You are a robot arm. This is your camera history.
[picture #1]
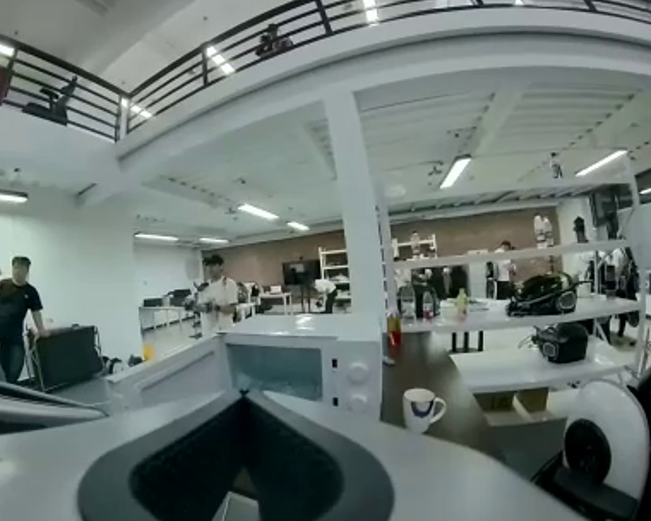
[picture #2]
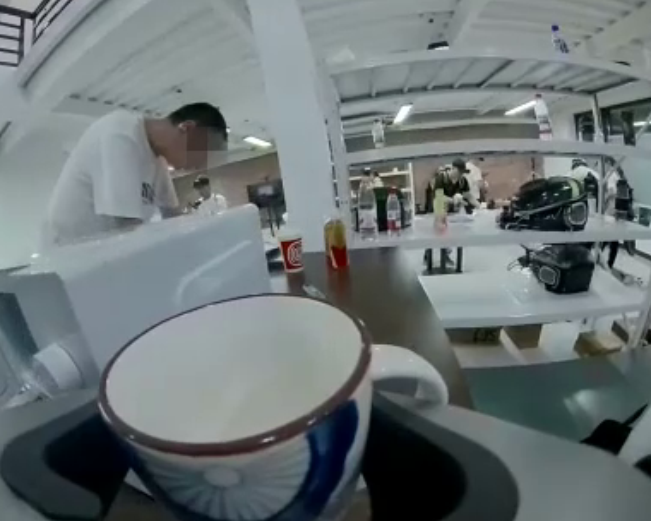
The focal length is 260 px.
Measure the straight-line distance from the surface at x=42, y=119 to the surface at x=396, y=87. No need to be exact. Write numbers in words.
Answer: three hundred twelve centimetres
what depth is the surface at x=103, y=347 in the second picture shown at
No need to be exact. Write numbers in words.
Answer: ten centimetres
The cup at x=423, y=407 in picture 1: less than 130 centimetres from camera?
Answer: yes
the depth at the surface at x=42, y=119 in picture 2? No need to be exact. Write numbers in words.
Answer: one hundred thirty-seven centimetres
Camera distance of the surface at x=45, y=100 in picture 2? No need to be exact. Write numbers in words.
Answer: one hundred fourteen centimetres
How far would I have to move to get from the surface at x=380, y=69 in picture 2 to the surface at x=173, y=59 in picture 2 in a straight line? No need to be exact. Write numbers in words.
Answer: two hundred seven centimetres
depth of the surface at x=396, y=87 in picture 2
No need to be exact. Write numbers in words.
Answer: one hundred forty-one centimetres
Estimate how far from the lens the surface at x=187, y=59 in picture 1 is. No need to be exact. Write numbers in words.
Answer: two hundred five centimetres
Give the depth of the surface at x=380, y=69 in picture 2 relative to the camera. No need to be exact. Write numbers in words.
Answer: one hundred six centimetres
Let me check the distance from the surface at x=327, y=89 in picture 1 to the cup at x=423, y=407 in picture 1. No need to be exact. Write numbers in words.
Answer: one hundred eighty-three centimetres
